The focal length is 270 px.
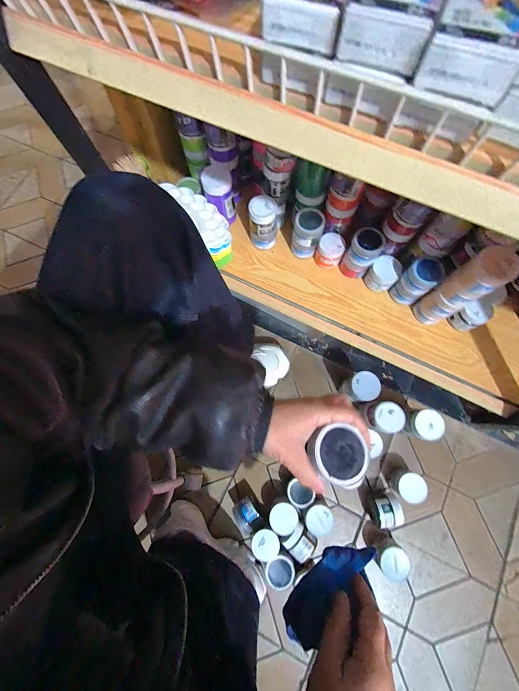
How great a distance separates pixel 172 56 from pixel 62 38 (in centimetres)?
12.3

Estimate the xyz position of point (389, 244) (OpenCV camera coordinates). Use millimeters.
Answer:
(259, -203, 532)

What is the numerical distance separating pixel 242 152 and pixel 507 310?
63.8 centimetres

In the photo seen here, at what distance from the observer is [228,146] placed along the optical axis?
1.712ft

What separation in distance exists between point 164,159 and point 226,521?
2.846ft

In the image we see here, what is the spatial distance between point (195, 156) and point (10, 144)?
81.0 centimetres

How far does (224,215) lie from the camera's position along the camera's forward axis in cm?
58.8

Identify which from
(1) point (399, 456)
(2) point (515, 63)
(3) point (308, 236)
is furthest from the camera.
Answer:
(1) point (399, 456)

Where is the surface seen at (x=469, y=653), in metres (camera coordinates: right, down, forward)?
(0.391, 0.576, 0.497)

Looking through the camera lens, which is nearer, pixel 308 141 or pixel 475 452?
pixel 308 141

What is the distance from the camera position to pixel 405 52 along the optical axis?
17.5 cm

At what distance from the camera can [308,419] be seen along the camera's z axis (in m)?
0.26

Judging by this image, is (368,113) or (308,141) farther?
(308,141)

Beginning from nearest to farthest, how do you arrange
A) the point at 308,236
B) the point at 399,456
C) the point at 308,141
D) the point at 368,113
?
the point at 368,113 → the point at 308,141 → the point at 308,236 → the point at 399,456

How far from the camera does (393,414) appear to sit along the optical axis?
1.812 ft

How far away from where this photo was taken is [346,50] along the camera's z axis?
18.4 centimetres

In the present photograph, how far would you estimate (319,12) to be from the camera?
7.09 inches

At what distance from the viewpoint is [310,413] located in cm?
26.8

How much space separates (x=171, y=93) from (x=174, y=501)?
669 mm

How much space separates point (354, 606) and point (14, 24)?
0.64 m

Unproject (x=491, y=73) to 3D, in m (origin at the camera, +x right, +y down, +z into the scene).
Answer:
(0.141, -0.166, 0.162)

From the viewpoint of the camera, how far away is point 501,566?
21.72 inches

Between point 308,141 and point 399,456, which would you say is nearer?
point 308,141
